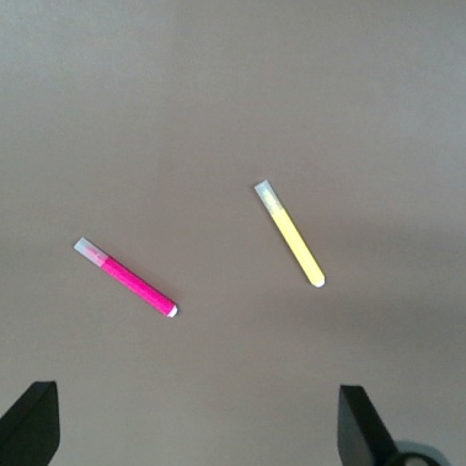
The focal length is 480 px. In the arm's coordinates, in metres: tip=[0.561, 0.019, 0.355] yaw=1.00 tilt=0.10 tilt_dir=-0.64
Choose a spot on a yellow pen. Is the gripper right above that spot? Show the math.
Yellow pen: pixel (264, 189)
Where the gripper would land: (222, 210)
Offset right in the image ≈ 0.044 m
Offset up in the image ≈ 0.022 m
Image right, in the arm's axes = (cos(yaw), sin(yaw)) = (cos(1.00), sin(1.00)) = (0.540, 0.841)
Image up, in the arm's axes = (-sin(yaw), cos(yaw)) = (-0.841, 0.540)
Move = offset right · image right + offset up · image up = 0.044 · (0.540, 0.841) + 0.022 · (-0.841, 0.540) = (0.005, 0.049) m
Target = tip + move = (0.561, 0.019) + (0.005, 0.049) = (0.566, 0.068) m
Length of the move = √(0.005² + 0.049²) = 0.049 m
Lined up (within 0.02 m)? 0.049 ≥ 0.02, so no
